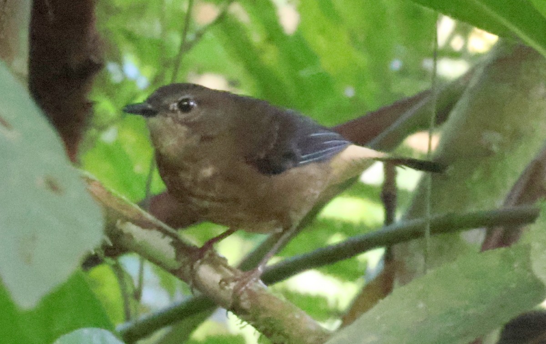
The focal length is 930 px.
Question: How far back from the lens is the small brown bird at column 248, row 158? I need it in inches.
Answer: 14.2

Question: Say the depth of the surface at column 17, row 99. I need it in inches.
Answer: 7.2

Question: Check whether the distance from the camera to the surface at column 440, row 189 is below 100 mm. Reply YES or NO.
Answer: NO

